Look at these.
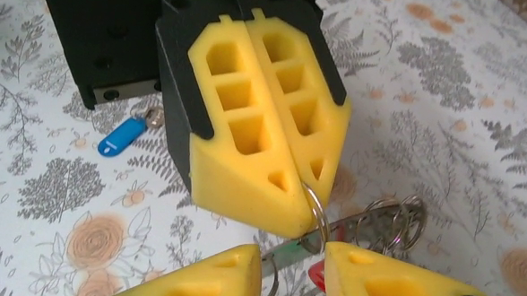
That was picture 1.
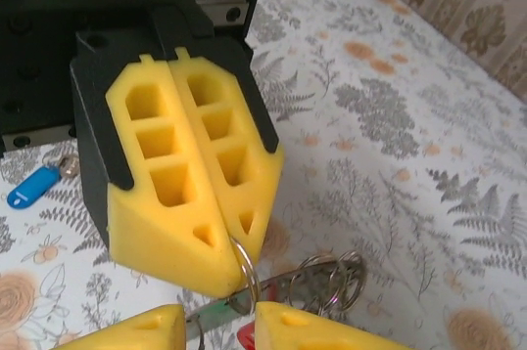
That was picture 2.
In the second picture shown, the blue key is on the left.
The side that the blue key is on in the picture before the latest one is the left.
